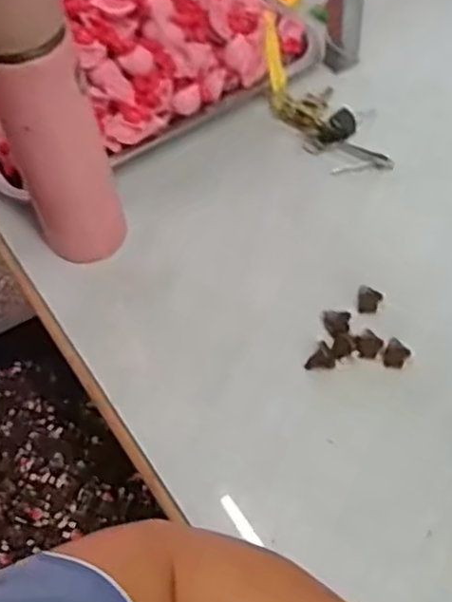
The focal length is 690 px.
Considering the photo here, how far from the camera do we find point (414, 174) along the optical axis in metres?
0.64

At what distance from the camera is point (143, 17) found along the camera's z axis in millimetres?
680

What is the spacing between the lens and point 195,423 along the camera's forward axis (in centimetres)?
52.2

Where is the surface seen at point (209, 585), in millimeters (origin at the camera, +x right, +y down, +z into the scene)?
(-10, 178, 416)

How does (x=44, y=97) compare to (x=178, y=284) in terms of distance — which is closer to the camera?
(x=44, y=97)

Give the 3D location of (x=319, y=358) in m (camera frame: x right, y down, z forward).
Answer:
(0.074, 0.046, 0.536)

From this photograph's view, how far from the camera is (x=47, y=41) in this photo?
0.46 meters

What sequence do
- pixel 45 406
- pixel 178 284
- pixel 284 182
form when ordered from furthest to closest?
pixel 45 406 > pixel 284 182 > pixel 178 284

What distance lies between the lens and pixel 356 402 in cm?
52.2

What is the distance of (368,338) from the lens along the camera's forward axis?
0.54 meters

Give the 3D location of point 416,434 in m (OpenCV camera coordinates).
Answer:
(0.144, 0.101, 0.505)

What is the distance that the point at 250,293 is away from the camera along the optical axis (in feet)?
1.90

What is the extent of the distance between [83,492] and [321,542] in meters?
0.34

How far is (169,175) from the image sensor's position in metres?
0.65

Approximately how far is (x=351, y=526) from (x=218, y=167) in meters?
0.35

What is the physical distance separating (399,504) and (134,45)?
0.47m

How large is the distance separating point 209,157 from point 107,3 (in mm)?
169

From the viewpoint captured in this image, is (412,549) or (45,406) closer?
(412,549)

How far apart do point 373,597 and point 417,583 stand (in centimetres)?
3.2

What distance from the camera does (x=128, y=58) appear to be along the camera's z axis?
2.187 feet

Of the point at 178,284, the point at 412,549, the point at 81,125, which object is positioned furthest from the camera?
the point at 178,284

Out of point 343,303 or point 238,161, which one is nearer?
point 343,303

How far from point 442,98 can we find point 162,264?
12.61 inches
